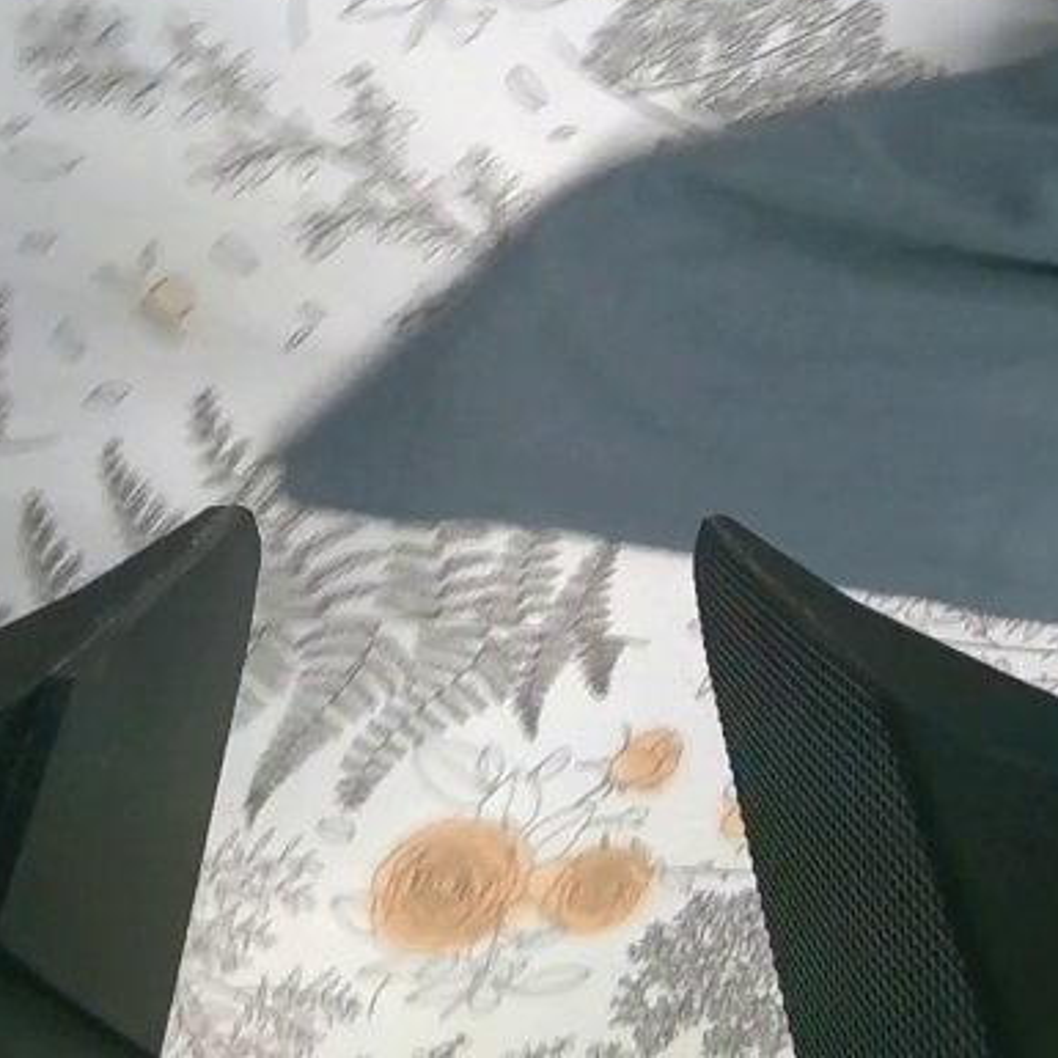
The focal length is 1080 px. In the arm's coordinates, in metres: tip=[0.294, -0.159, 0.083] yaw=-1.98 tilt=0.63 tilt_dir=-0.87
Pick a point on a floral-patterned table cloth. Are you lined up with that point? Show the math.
Floral-patterned table cloth: at (78, 83)
Going straight down, the gripper lands at: (359, 392)
Gap right in the image ≈ -0.047 m
Gap up in the image ≈ 0.059 m
Image right, in the arm's axes = (cos(yaw), sin(yaw)) = (cos(-1.98), sin(-1.98)) = (-0.398, -0.917)
Image up, in the arm's axes = (-sin(yaw), cos(yaw)) = (0.917, -0.398)
Move = gap right * image right + gap up * image up = -0.047 * (-0.398, -0.917) + 0.059 * (0.917, -0.398) = (0.073, 0.020) m
Goal = tip + move = (0.294, -0.159) + (0.073, 0.020) = (0.367, -0.139) m
Distance to move = sqrt(0.073^2 + 0.020^2) = 0.076 m
Lined up (within 0.02 m)? 0.076 >= 0.02, so no
